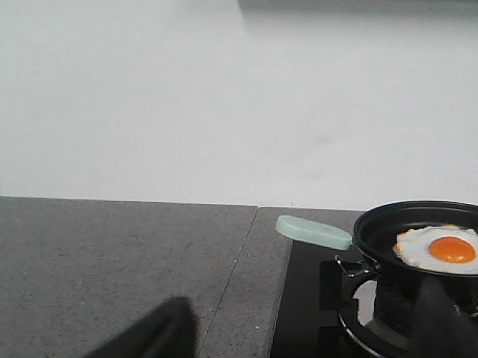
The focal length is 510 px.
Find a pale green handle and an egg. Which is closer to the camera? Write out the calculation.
Pale green handle: pixel (300, 229), depth ≈ 39.3 cm
Egg: pixel (444, 248), depth ≈ 46.3 cm
Compare the depths: 39.3 < 46.3
Closer: pale green handle
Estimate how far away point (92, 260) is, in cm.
58.7
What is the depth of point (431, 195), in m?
0.733
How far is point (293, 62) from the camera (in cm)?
66.2
